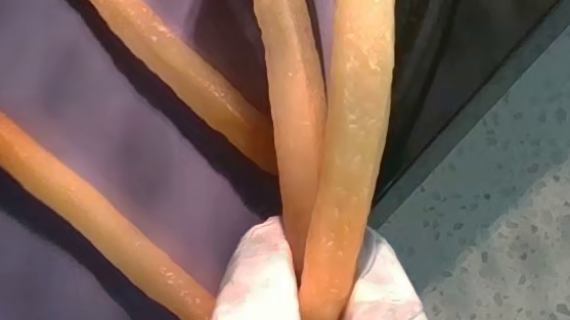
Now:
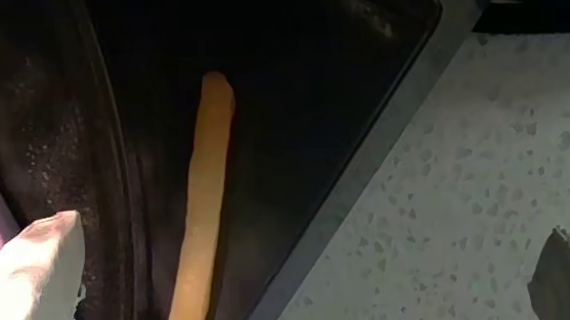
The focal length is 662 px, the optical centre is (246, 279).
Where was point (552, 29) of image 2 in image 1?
out of view
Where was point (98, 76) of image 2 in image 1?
out of view
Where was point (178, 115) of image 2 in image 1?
out of view
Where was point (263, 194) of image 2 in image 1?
out of view
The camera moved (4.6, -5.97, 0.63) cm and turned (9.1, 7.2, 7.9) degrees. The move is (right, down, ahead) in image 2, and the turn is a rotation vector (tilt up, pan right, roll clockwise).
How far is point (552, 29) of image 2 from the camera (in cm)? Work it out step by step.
In image 1: out of view, so can't triangulate
Depth ≈ 16.7 cm
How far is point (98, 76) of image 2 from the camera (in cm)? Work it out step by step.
In image 1: out of view, so can't triangulate
Depth ≈ 15.4 cm
